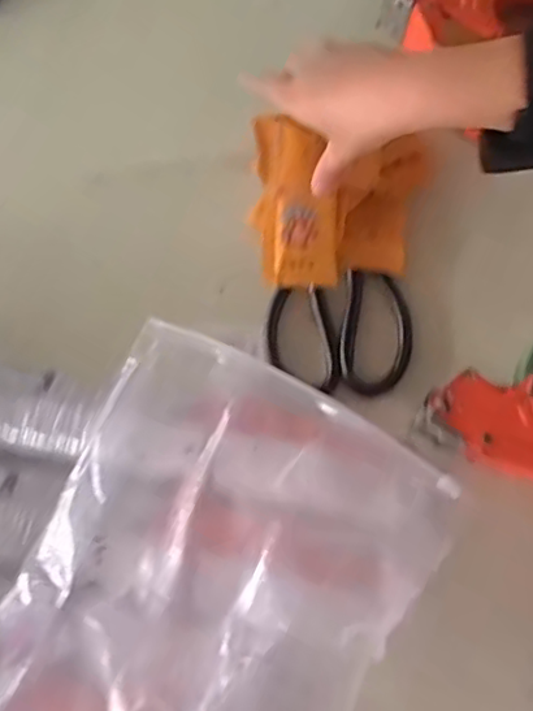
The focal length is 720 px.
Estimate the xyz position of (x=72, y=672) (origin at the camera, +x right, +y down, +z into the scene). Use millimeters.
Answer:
(-91, 146, 390)

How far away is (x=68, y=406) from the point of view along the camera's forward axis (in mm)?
487

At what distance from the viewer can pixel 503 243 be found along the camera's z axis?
525mm

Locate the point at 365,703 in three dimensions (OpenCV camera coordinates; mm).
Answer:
(62, 204, 484)

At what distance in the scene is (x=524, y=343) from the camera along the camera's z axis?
0.525 meters

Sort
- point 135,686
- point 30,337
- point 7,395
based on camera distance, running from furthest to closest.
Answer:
point 30,337
point 7,395
point 135,686

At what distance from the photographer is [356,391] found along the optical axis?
1.714 ft

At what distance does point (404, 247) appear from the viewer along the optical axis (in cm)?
53.1

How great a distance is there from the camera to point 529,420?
0.448 metres

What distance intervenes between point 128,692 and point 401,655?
7.17 inches

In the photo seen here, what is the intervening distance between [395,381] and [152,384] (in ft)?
0.572

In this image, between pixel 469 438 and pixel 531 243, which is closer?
pixel 469 438

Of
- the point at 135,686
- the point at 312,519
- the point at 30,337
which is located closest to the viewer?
the point at 135,686

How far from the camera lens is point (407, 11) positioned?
0.529m

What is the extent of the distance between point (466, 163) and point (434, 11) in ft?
0.399

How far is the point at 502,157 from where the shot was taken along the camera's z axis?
0.446 m

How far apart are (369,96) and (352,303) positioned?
0.158 m

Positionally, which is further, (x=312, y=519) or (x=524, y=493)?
(x=524, y=493)

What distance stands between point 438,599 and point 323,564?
4.20 inches

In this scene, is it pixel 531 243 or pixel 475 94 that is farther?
pixel 531 243

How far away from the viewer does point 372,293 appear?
53.1 cm

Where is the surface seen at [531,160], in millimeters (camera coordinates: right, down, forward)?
(170, -125, 441)

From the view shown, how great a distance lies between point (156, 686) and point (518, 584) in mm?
246
